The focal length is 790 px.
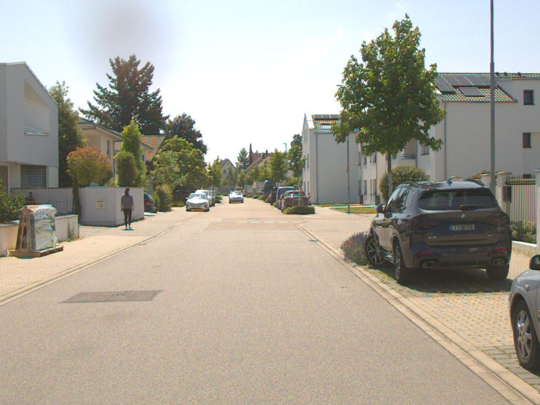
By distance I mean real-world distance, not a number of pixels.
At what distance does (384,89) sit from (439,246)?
641cm

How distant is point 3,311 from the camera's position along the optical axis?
11105 mm

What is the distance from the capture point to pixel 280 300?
37.9 feet

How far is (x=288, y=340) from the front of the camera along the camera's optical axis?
8.38 m

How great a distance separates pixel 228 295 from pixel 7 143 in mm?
24445

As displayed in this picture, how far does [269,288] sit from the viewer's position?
516 inches

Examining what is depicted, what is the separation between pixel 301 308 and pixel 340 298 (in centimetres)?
125

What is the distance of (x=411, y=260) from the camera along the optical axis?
12887mm

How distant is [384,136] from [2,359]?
12.2m

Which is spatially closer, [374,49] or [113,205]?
[374,49]

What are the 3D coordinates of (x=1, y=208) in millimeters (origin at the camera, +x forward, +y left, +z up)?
(19832, 6774, -151)

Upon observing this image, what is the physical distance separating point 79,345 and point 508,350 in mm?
4351

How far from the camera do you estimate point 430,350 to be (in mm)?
7927

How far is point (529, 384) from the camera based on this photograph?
6425 mm

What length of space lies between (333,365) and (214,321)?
2.73 metres

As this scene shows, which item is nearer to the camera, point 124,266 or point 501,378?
point 501,378

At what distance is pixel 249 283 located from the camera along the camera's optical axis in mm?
13794

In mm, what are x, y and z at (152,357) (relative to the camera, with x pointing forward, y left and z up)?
(7607, 1134, -1421)

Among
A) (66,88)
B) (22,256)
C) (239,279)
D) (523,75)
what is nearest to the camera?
(239,279)

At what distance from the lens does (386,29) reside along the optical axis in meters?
18.2

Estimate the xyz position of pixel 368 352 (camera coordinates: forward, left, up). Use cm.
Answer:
(772, -96, -140)

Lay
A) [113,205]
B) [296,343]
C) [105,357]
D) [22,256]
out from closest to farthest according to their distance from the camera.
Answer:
1. [105,357]
2. [296,343]
3. [22,256]
4. [113,205]

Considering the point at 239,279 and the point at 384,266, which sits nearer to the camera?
the point at 239,279
